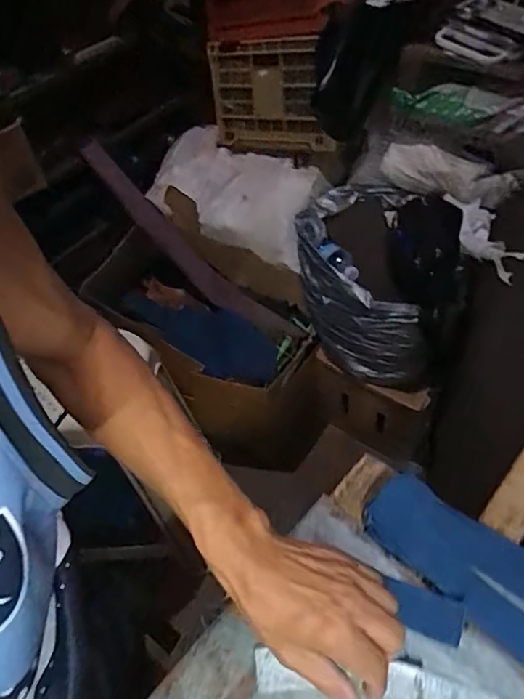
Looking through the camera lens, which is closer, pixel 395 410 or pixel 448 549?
pixel 448 549

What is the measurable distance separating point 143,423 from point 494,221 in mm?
1076

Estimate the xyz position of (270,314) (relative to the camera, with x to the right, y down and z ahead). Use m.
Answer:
(0.027, -0.110, 1.638)

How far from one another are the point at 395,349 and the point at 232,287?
0.614m

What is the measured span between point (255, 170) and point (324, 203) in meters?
0.374

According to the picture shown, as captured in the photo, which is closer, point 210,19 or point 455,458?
point 455,458

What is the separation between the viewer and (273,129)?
1.614 metres

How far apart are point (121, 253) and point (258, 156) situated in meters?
0.550

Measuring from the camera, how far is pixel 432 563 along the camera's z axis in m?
0.458

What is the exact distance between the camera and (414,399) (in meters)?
1.360

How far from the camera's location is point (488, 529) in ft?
1.563

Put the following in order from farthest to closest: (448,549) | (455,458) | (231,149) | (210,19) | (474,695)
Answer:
(231,149) > (210,19) > (455,458) > (448,549) > (474,695)

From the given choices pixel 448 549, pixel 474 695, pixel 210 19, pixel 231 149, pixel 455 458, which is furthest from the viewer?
pixel 231 149

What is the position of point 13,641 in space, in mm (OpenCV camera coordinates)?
(-133, 156, 274)

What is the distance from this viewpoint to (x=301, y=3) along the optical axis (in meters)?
1.316

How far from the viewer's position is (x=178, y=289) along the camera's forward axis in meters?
1.678

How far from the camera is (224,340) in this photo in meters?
1.619

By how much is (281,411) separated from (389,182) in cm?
72.1

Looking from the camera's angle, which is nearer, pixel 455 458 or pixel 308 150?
pixel 455 458

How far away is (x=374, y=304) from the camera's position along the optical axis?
3.893 feet

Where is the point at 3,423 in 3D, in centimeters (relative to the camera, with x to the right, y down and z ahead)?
(-11.5, 3.3, 22.8)

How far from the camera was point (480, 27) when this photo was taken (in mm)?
1158

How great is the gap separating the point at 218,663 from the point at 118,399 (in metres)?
0.236
